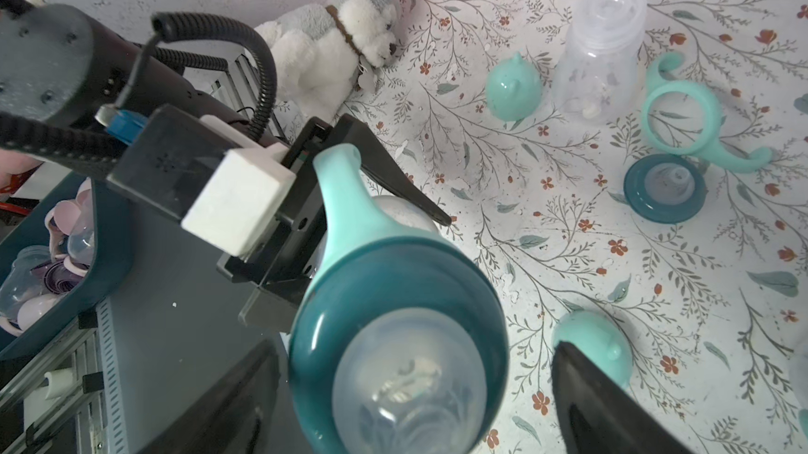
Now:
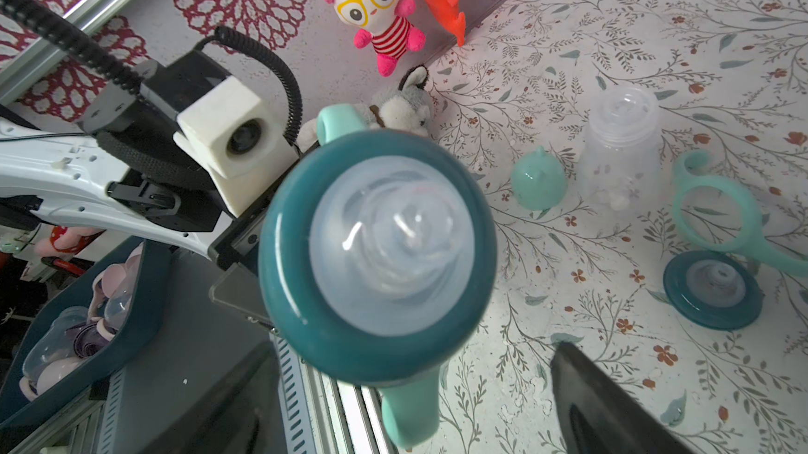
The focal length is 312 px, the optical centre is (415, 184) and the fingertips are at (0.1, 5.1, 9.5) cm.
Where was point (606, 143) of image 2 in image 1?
[588, 50]
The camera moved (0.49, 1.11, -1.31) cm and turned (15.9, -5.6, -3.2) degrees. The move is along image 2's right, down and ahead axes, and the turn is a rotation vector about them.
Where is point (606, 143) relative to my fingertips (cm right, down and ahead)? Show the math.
Same point in image 1: (588, 50)
Lens distortion: small
Without the rotation = (588, 50) rotated by (-15.9, 5.6, 3.2) degrees = (621, 149)
Shift in x = 621 - 606 = 15 px
Pixels from centre = 621 - 415 = 206 px
Depth = (focal length * move right - pixels from centre * move ahead) / shift = (312 * 0.49 - 206 * (-1.31)) / 15 = (152.88 - (-269.86)) / 15 = 422.74 / 15 = 28.2 cm
Right of the camera ≈ 17.3 cm
Down from the camera ≈ -3.4 cm
Offset = (right, down, depth) - fingertips = (17.3, -3.4, 28.2) - (0.1, 5.1, 9.5) = (17.2, -8.5, 18.7) cm
Between the fingers? no
